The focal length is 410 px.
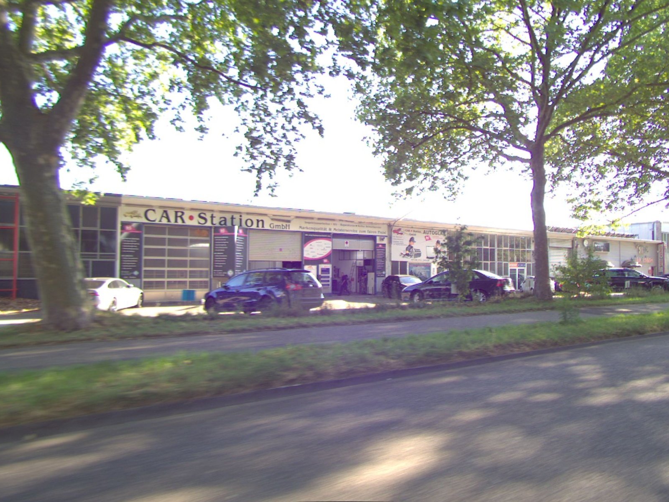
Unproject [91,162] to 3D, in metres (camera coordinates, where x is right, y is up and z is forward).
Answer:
(-8.16, 2.86, 14.15)

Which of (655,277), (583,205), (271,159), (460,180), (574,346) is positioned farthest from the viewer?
(583,205)

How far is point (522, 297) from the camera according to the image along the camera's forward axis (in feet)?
47.8

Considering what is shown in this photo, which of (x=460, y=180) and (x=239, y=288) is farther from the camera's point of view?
(x=460, y=180)

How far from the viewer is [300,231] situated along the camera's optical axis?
2653 centimetres

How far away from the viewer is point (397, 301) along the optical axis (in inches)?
502

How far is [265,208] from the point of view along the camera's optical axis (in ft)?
81.4

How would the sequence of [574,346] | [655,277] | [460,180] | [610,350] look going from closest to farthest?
[610,350]
[574,346]
[460,180]
[655,277]

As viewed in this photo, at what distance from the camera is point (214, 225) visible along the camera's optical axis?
23580mm

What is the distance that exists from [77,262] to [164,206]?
15.0 metres

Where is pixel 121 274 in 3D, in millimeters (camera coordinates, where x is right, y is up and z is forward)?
(-10903, -1153, 21440)

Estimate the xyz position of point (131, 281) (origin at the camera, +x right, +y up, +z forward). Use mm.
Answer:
(-10506, -1534, 21668)

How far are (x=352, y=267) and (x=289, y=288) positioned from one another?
2158 cm

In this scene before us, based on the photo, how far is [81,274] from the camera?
830cm

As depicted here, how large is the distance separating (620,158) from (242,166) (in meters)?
21.8

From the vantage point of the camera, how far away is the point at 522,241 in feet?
149

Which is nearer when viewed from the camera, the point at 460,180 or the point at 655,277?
the point at 460,180

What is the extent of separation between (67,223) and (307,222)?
18.8m

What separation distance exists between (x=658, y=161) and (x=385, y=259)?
1818 centimetres

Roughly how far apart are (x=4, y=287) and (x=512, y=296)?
21772 millimetres

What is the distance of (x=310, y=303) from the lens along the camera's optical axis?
452 inches

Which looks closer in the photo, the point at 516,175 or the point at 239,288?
the point at 239,288

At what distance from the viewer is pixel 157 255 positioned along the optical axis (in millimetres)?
22429
